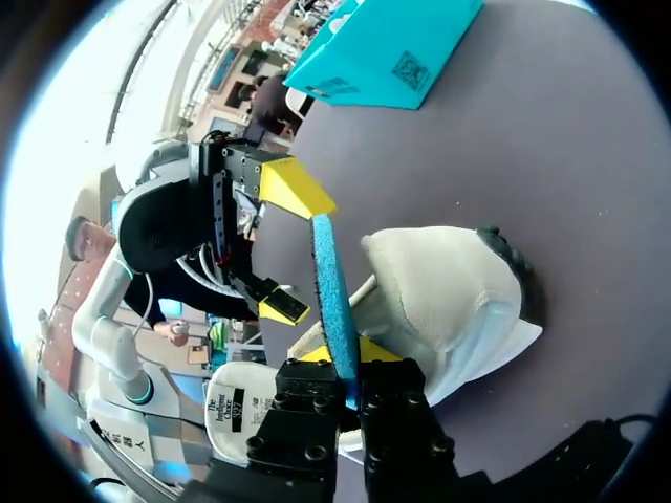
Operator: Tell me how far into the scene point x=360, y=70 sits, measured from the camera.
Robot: 7.1 inches
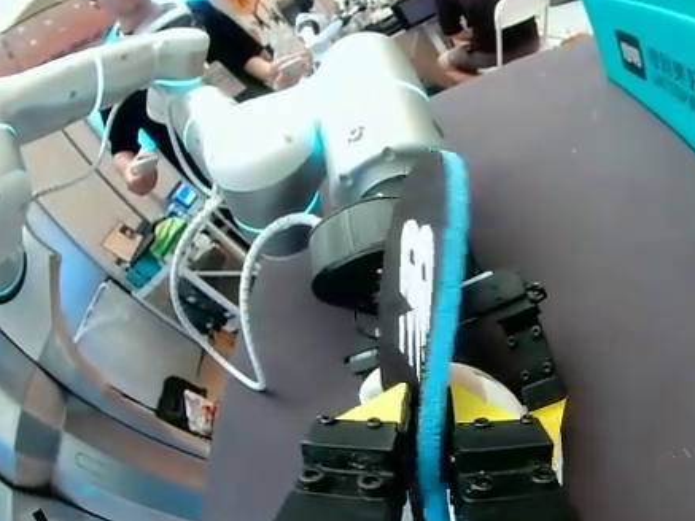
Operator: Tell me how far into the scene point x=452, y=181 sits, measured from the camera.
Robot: 3.7 inches
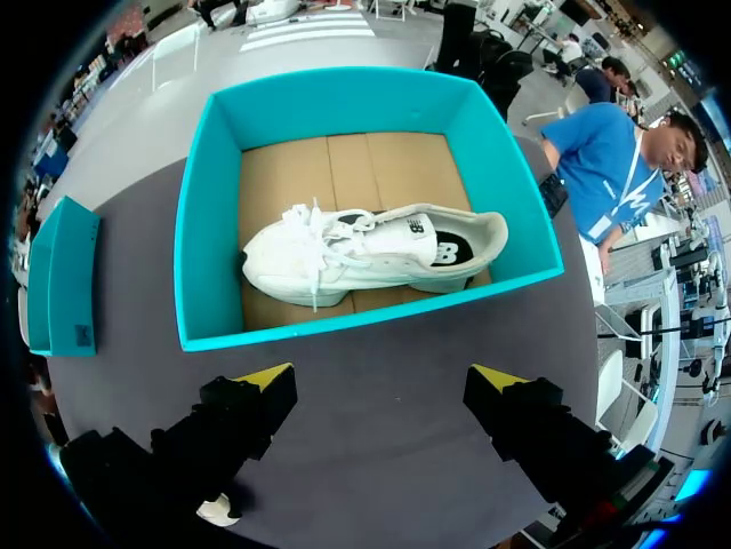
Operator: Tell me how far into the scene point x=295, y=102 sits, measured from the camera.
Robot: 9.5 inches
